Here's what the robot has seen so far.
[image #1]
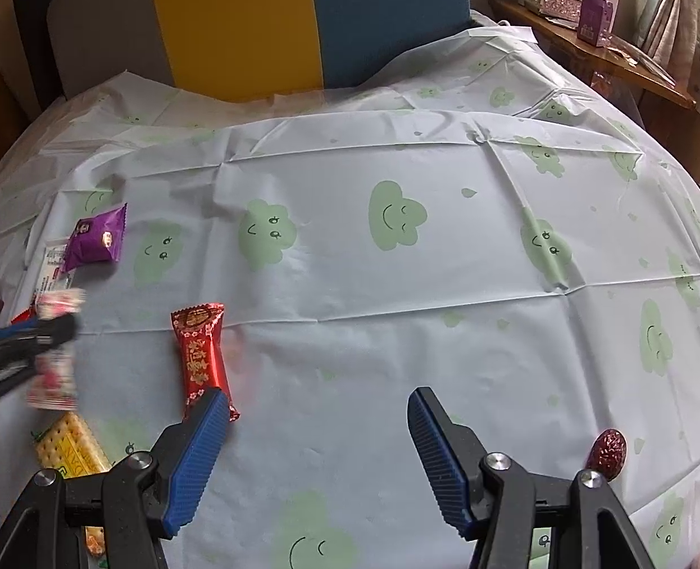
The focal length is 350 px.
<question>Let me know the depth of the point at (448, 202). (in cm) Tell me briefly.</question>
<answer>Estimated at 26.2 cm.</answer>
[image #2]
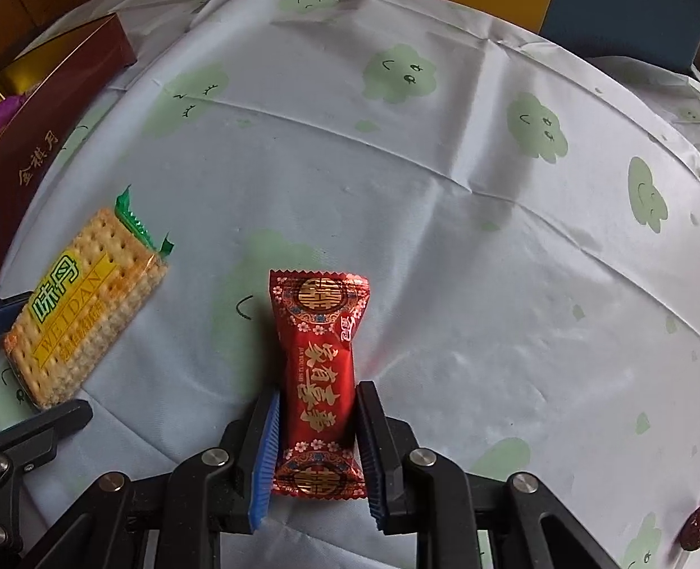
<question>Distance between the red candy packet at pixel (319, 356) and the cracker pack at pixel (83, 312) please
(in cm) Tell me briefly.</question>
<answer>Best guess: 9.6 cm.</answer>
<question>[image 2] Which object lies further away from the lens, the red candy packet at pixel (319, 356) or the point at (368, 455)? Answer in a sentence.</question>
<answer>It would be the red candy packet at pixel (319, 356).</answer>
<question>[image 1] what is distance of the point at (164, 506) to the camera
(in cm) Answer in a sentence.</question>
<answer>It's roughly 5.7 cm from the lens.</answer>
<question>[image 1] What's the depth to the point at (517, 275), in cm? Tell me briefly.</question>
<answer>22.5 cm, roughly.</answer>
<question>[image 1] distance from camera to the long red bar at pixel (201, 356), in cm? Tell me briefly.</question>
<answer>Somewhere near 18.4 cm.</answer>
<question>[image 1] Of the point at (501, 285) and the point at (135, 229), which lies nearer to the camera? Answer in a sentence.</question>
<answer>The point at (501, 285) sits closer.</answer>
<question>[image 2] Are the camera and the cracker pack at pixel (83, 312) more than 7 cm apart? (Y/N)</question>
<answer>Y</answer>
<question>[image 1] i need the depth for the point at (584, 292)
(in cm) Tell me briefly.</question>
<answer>Roughly 21.4 cm from the viewpoint.</answer>
